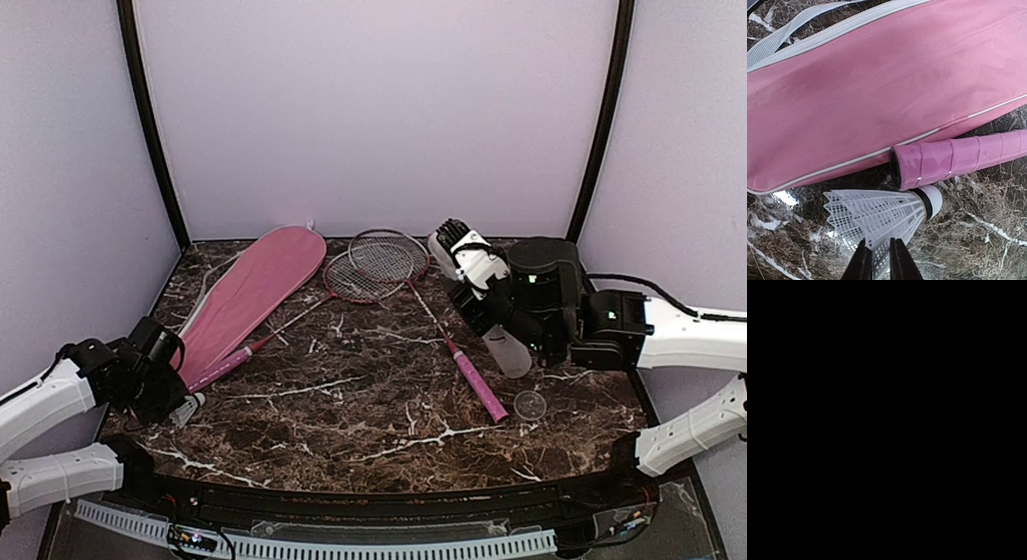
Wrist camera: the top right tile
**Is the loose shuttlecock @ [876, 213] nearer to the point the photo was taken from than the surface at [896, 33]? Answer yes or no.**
yes

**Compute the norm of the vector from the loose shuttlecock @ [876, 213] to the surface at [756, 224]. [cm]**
roughly 9.7 cm

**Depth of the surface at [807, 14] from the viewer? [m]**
roughly 0.128 m

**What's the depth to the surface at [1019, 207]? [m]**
roughly 0.183 m

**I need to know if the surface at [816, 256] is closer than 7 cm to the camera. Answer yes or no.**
no

